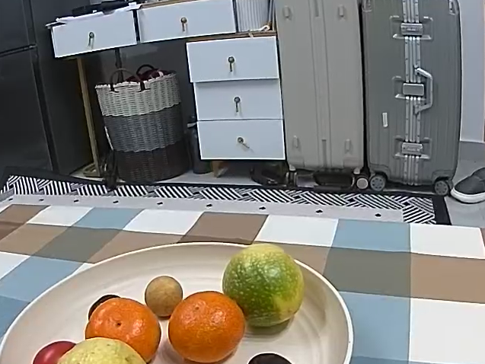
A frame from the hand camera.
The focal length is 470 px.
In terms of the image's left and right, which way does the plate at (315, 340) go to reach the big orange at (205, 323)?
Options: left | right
left
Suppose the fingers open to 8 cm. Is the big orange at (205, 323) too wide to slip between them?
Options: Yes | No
No
